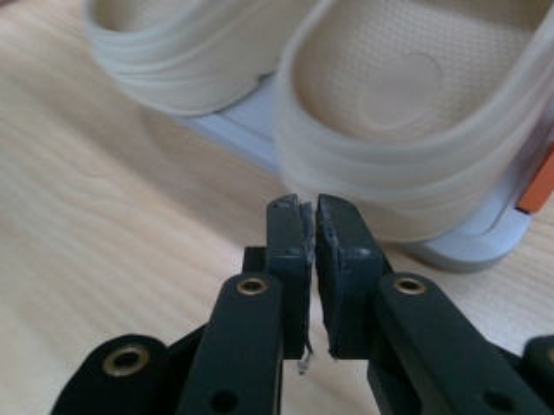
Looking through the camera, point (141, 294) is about seventeen centimetres away.
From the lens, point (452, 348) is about five centimetres away.
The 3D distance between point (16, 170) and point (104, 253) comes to nine centimetres.
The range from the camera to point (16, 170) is twenty-two centimetres.
